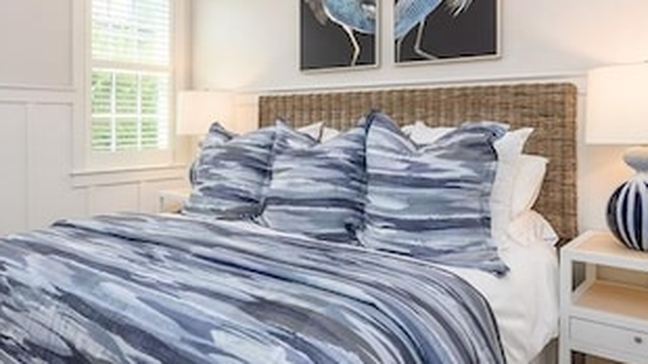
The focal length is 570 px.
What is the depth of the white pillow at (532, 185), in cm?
241.4
